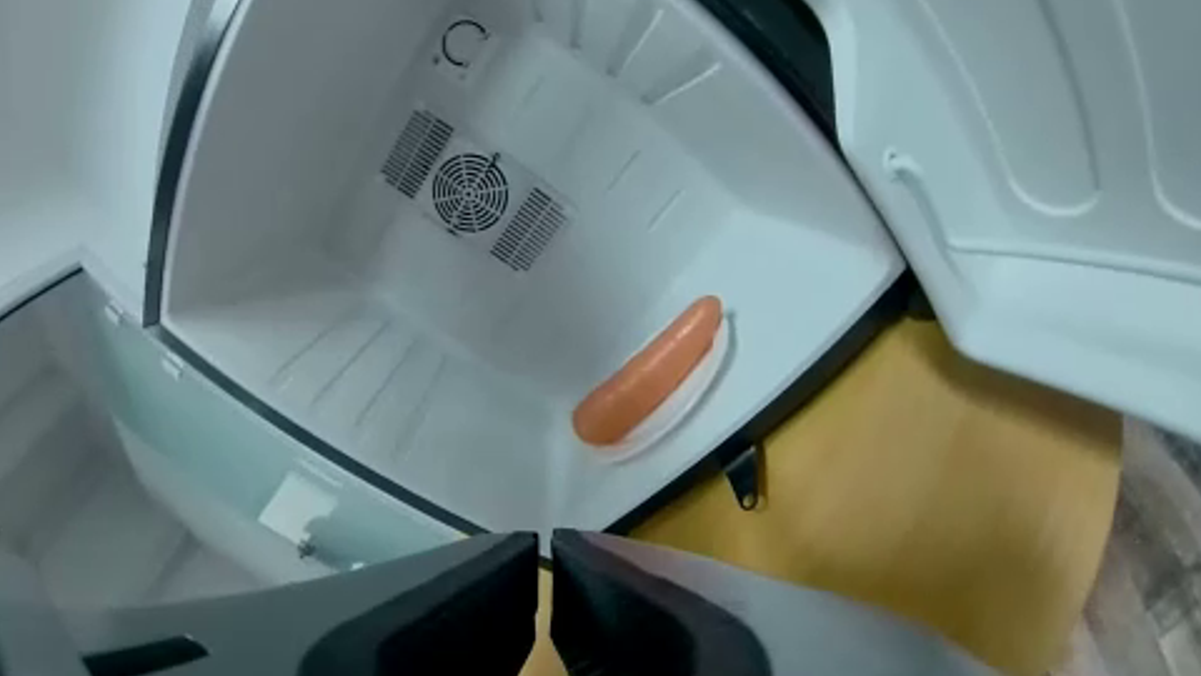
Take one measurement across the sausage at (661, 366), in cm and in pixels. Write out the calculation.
Physical size ≈ 16.4 cm
Edges: (580, 438), (721, 314)
Size in the image = √((721 - 580)² + (438 - 314)²) = 188 px
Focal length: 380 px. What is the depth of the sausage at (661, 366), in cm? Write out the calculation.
Distance from the camera = focal length · physical size / size in the image = 380 · 16.4 / 188 = 33.1 cm
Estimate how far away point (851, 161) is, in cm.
9.6
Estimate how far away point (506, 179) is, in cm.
37.3
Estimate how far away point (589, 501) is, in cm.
33.9
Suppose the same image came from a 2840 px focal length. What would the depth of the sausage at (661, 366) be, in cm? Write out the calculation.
Distance from the camera = focal length · physical size / size in the image = 2840 · 16.4 / 188 = 247.7 cm
